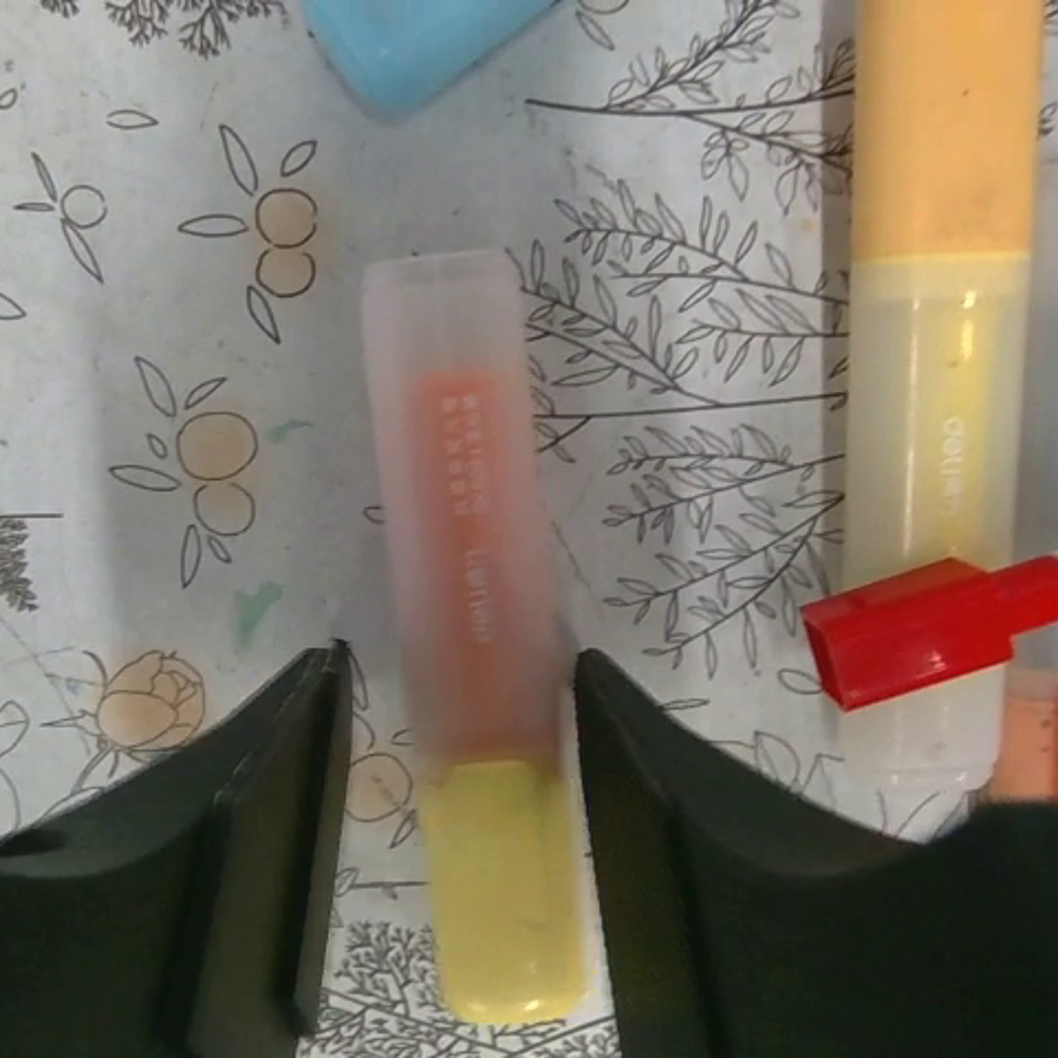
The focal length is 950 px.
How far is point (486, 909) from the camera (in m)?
0.135
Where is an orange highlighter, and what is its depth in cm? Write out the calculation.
Position in the image: (444, 314)
Opposite edges: (402, 647), (559, 629)
Apparent size = √((559 - 402)² + (647 - 629)²) = 158 px
True size ≈ 2.3 cm
Depth = focal length · true size / apparent size = 950 · 2.3 / 158 = 13.8 cm
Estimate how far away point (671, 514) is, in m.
0.149
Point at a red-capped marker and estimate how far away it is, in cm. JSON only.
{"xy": [911, 629], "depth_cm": 12.4}
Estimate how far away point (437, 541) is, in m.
0.134
